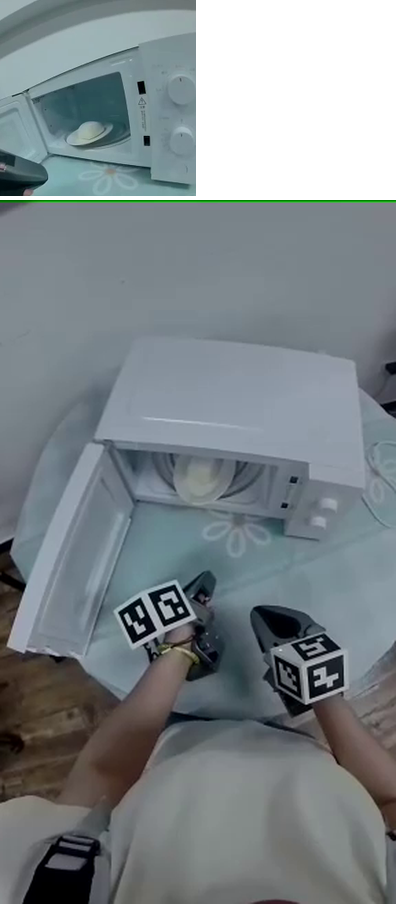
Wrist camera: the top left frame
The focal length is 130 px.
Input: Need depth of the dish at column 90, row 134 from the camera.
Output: 37.2 centimeters.
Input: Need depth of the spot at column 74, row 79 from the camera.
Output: 29.7 centimeters.
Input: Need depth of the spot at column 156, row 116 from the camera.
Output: 21.7 centimeters.
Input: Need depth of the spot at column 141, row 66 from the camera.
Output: 23.9 centimeters.
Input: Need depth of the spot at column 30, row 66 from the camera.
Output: 78.3 centimeters.
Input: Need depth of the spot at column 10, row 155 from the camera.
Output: 12.7 centimeters.
